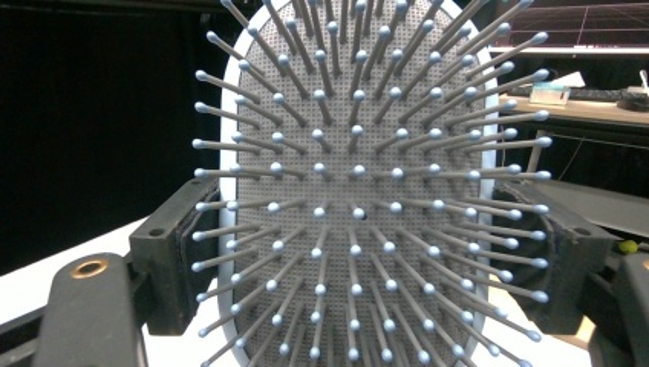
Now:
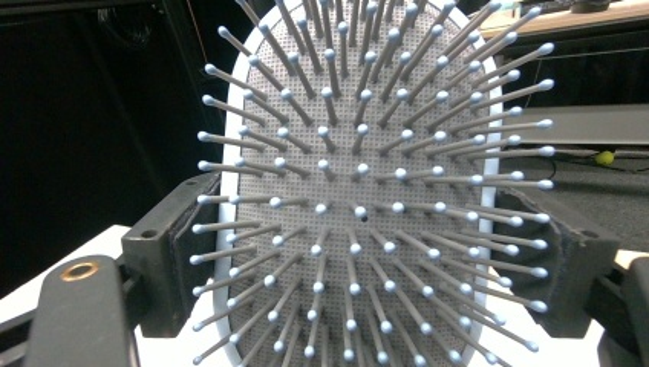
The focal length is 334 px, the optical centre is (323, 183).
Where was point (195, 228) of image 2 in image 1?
on the gripper
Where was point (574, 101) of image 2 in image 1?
[608, 185]
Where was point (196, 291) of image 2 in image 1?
on the gripper
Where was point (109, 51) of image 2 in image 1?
[201, 47]
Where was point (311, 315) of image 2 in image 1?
moved
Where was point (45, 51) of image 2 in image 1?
[154, 38]
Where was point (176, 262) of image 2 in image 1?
on the gripper
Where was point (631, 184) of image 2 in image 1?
out of view
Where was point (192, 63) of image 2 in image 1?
hidden
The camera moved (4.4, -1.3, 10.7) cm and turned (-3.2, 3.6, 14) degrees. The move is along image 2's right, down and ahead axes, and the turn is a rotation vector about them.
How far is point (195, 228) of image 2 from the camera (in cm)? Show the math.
In image 1: it moves with the camera, so can't triangulate
Depth ≈ 8.4 cm
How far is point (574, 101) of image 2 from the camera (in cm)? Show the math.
In image 1: (608, 185)
Lens distortion: small
With the camera's turn undone = (608, 185) rotated by (3.2, -3.6, -14) degrees = (566, 103)
Shift in x = 566 - 574 = -8 px, too small to triangulate
Depth ≈ 142.8 cm
